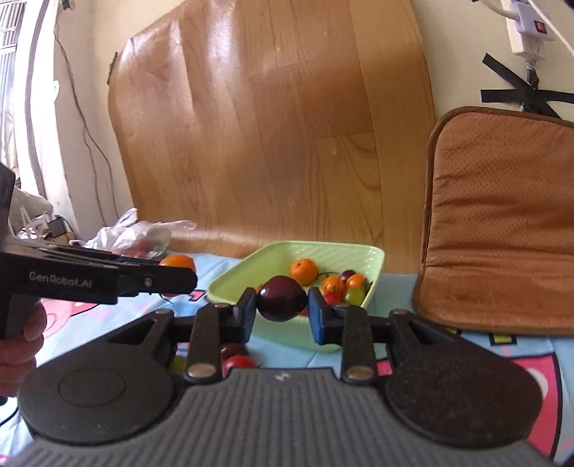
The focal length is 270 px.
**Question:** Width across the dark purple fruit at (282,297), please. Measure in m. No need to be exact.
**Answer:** 0.03 m.

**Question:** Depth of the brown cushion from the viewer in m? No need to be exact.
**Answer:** 0.29 m.

